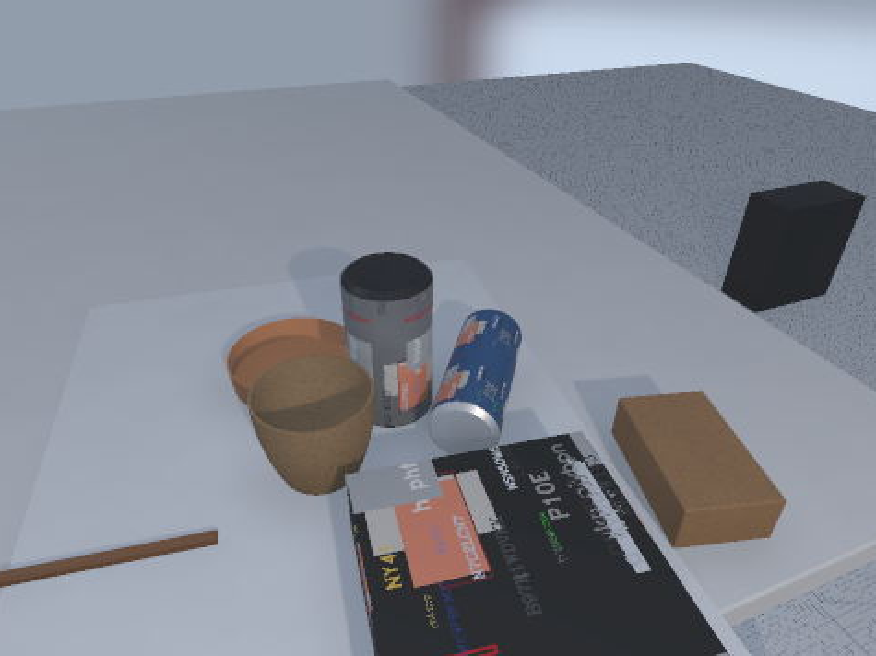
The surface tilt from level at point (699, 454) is 0 degrees.
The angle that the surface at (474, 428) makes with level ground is 89 degrees.
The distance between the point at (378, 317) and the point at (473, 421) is 9.6 cm.
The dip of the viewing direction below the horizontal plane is 34 degrees.
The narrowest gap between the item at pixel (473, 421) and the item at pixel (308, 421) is 4.0 cm.
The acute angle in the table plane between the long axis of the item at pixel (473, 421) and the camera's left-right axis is 77 degrees.
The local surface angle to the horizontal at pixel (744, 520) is 90 degrees.
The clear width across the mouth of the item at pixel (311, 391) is 7.8 cm.
